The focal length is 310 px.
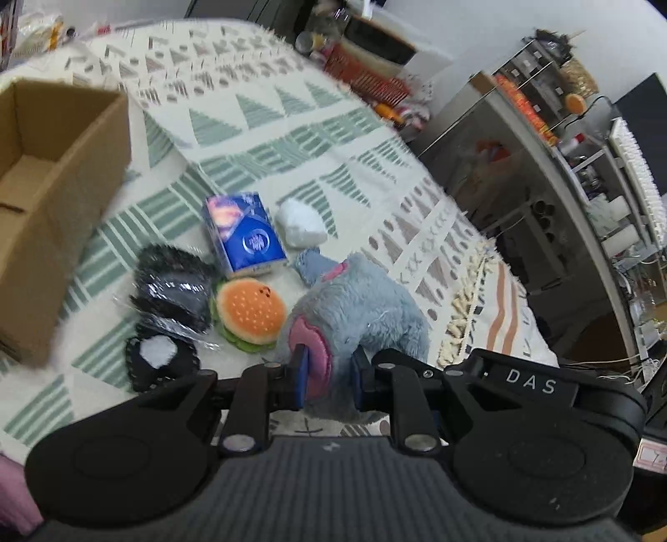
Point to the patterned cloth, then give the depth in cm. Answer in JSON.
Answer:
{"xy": [291, 137], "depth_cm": 38.6}

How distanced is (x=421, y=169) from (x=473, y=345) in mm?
321

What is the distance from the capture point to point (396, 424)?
68mm

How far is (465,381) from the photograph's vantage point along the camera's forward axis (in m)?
0.088

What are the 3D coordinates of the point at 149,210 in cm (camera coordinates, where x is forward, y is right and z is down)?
(24.1, -16.2, -6.1)

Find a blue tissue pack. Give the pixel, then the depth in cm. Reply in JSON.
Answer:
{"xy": [244, 235], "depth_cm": 23.7}

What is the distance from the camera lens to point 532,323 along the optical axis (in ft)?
1.812

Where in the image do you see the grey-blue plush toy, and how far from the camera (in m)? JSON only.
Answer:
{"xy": [358, 308], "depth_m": 0.143}

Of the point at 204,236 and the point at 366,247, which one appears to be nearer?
the point at 204,236

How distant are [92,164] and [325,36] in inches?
29.19

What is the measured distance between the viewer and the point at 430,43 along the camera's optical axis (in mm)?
580

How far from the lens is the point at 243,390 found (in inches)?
3.32

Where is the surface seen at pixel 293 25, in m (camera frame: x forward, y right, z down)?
(0.600, -0.095, -0.650)

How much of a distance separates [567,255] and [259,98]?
37.57 inches

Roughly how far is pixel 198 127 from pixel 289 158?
0.122m

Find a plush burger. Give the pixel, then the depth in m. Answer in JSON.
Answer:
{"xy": [249, 310], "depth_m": 0.223}

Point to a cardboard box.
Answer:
[62, 200]

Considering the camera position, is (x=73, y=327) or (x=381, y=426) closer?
(x=73, y=327)

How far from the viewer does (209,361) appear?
0.707ft

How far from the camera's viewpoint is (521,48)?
51.6cm

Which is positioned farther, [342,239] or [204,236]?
[342,239]

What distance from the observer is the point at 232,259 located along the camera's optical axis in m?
0.227
